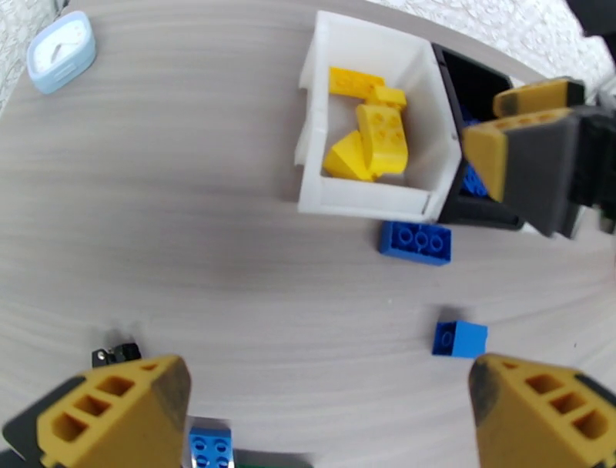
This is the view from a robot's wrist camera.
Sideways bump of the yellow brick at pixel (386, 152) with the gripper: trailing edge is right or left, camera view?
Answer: Left
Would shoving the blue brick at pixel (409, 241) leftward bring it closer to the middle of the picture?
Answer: Yes
